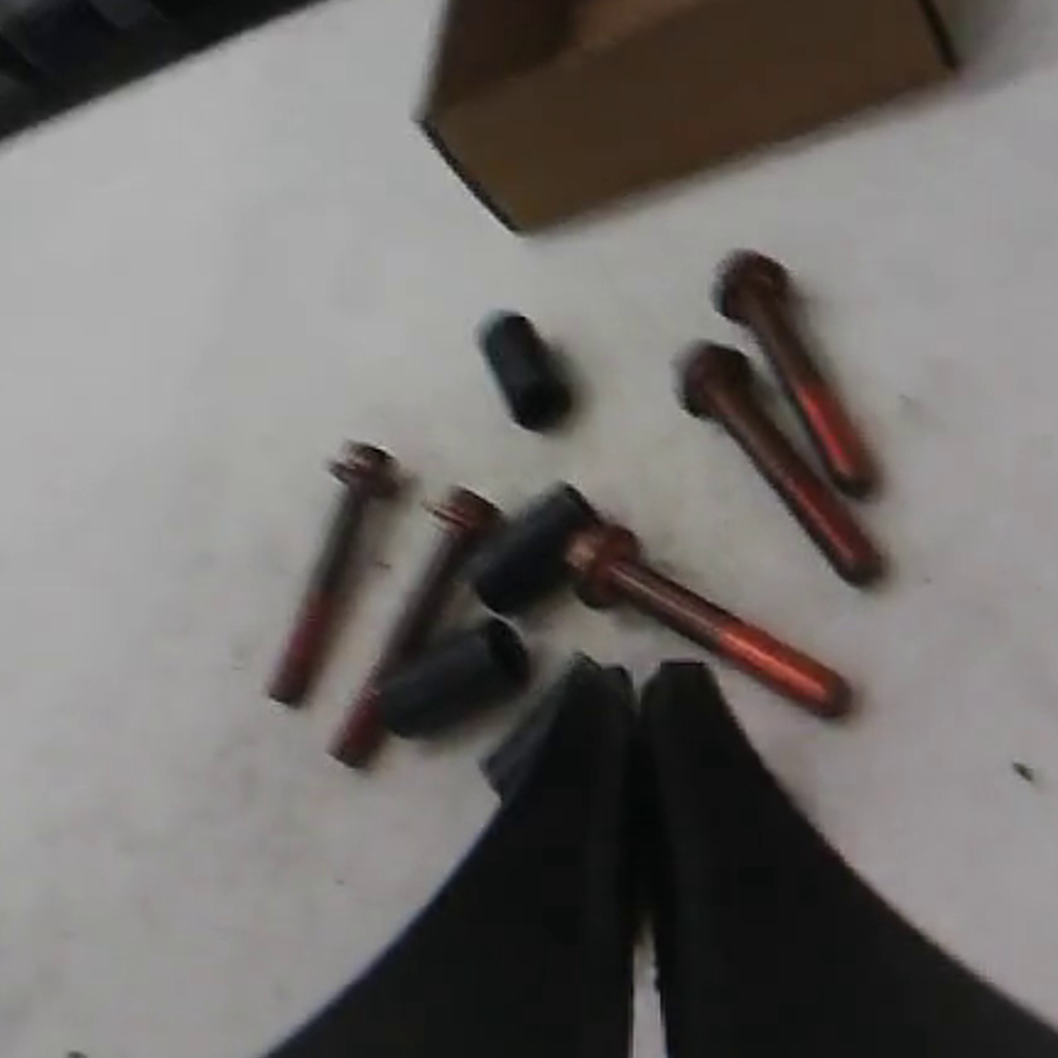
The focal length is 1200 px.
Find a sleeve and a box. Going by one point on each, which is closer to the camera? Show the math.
Sleeve: pixel (452, 681), depth ≈ 28.1 cm
Box: pixel (681, 65), depth ≈ 33.1 cm
Compare the depths: 28.1 < 33.1
Answer: sleeve
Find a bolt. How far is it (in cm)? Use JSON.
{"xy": [710, 619], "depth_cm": 26.1}
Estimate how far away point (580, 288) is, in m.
0.370
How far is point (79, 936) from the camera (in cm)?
32.9
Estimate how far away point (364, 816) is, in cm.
29.7
